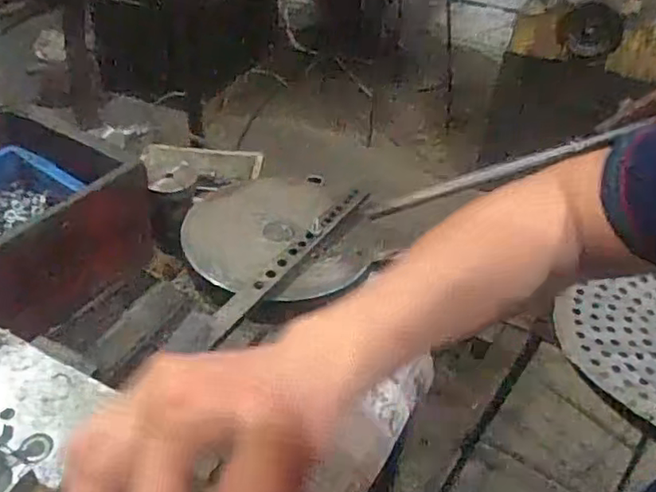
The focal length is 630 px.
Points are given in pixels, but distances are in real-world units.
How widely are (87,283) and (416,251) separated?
52.1 centimetres

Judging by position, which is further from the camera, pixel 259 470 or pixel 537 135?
pixel 537 135

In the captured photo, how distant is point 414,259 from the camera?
13.84 inches

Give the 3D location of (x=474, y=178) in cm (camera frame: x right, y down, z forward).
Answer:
(17.7, -8.1, 77.4)

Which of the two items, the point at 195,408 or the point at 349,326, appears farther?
the point at 349,326

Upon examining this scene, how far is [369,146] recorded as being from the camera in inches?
103.22

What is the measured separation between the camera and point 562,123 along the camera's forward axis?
2.324 m

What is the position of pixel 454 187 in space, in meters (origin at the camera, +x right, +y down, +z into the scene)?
(0.151, -0.070, 0.761)

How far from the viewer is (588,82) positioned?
2172 millimetres

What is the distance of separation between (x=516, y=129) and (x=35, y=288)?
6.572ft

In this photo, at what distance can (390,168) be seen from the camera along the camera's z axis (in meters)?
2.668

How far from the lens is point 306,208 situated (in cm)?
69.3

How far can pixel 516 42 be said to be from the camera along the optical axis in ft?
6.522

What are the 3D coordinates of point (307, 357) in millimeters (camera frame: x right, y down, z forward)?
(-9, 51, 290)

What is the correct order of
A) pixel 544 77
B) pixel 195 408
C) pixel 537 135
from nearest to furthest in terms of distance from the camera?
pixel 195 408 < pixel 544 77 < pixel 537 135

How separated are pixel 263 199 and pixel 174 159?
0.325 meters

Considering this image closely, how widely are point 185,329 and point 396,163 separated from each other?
2117 mm

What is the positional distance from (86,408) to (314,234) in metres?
0.281

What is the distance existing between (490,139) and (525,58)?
466 millimetres

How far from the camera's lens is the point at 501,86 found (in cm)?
219.2

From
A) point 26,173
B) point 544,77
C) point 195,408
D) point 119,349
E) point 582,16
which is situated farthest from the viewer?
point 544,77

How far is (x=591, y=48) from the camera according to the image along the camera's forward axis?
6.474 feet

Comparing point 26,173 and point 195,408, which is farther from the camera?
point 26,173
